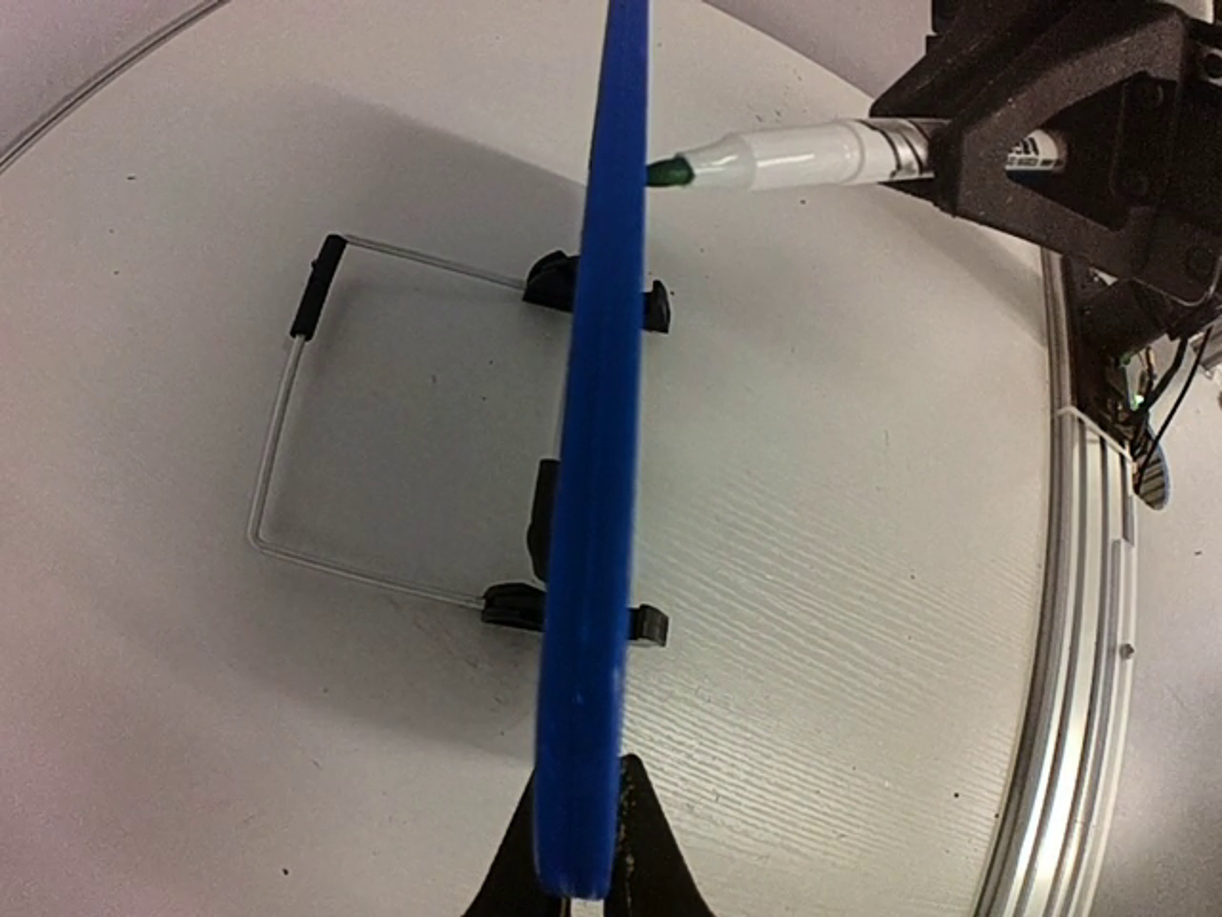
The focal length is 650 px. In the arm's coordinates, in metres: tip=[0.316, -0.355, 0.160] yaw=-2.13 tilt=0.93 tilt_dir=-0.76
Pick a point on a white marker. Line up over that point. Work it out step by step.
White marker: pixel (871, 151)
Going straight down, the gripper lands at: (490, 756)
Error right in the image: about 0.025 m
Error up in the image: about 0.079 m
Image right, in the arm's axes = (cos(yaw), sin(yaw)) = (cos(-2.13), sin(-2.13)) = (-0.531, -0.848)
Image up, in the arm's axes = (-sin(yaw), cos(yaw)) = (0.848, -0.531)
Move = error right * image right + error up * image up = 0.025 * (-0.531, -0.848) + 0.079 * (0.848, -0.531) = (0.054, -0.063) m
New position = tip + move = (0.316, -0.355) + (0.054, -0.063) = (0.370, -0.418) m
Length of the move = sqrt(0.054^2 + (-0.063)^2) = 0.083 m
Already lined up (within 0.02 m)? 0.083 >= 0.02, so no
